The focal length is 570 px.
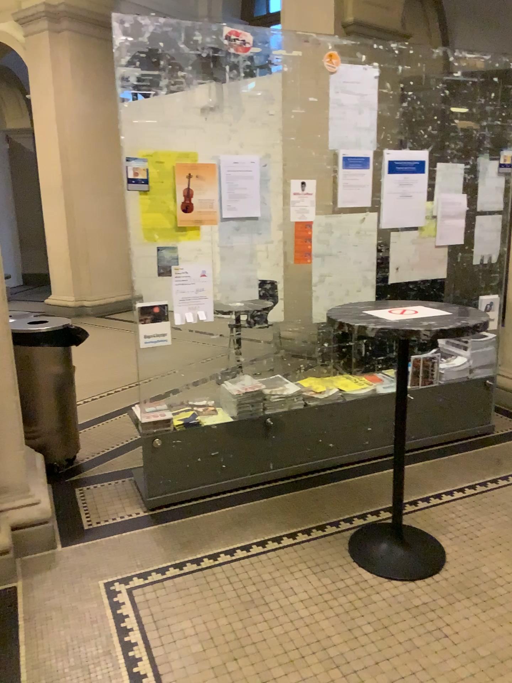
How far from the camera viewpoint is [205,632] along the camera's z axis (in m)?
2.12

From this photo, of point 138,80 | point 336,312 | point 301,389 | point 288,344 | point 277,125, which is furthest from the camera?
point 301,389

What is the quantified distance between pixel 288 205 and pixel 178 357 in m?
0.98

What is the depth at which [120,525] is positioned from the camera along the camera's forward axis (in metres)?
2.82

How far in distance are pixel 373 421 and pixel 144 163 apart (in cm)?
205

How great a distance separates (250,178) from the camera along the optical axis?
286cm

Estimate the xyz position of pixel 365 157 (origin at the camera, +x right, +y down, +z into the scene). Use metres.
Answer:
(0.61, -0.97, 3.11)

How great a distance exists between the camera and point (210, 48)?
2662mm

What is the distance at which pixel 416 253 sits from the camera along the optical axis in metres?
3.41

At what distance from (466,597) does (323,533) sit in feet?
2.31

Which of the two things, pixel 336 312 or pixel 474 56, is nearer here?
pixel 336 312

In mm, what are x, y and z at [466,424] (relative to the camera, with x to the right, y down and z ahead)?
(1428, 608, 3811)

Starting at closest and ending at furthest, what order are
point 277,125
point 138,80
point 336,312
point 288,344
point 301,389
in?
point 336,312
point 138,80
point 277,125
point 288,344
point 301,389

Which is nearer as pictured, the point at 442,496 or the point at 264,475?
the point at 442,496

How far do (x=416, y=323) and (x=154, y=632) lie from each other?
1531 mm

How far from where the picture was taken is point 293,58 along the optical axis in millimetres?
2852

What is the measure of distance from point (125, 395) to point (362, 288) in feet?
7.90

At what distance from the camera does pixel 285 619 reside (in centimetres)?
218

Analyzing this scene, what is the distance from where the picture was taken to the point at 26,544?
257cm

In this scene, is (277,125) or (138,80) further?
(277,125)

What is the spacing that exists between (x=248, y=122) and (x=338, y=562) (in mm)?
2130

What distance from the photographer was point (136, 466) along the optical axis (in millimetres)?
3334

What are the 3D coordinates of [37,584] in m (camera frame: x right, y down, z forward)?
(-0.92, 1.06, 2.39)
